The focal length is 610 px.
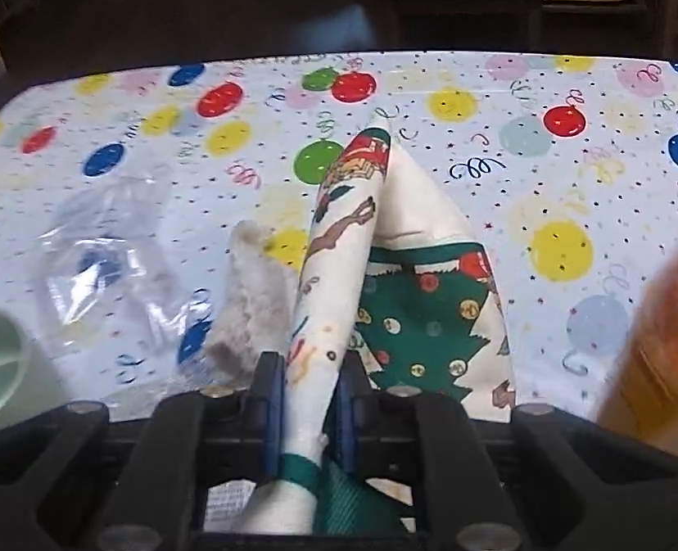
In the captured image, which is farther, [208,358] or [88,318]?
[88,318]

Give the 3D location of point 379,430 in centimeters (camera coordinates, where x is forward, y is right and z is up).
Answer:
(9.9, 0.7, -2.6)

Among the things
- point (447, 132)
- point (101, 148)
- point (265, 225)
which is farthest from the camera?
point (101, 148)

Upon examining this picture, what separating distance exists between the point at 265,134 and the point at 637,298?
324 millimetres

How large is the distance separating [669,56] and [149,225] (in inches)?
34.28

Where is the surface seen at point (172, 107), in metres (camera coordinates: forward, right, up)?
(0.561, -0.161, 0.161)

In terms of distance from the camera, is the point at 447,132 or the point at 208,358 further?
the point at 447,132

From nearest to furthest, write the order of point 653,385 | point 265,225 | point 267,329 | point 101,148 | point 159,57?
point 653,385, point 267,329, point 265,225, point 101,148, point 159,57

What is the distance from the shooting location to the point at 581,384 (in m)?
0.32

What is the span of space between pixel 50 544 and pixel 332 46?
84.84 inches

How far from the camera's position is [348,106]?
51.7 centimetres

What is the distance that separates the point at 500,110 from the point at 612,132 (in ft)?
0.32

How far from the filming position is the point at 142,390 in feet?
1.18

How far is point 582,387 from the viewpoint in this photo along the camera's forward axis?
1.054 feet

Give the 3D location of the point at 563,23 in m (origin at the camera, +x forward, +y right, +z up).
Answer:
(1.767, 0.739, 0.801)

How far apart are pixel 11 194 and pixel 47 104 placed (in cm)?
15.1

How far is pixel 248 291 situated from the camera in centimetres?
34.6

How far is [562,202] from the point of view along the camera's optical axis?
411mm

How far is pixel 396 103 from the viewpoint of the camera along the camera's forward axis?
51.2 centimetres

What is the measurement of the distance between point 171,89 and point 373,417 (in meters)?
0.55

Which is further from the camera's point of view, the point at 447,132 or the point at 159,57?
the point at 159,57

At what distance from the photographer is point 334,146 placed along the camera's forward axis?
48.5 cm

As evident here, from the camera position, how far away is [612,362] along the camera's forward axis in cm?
32.7
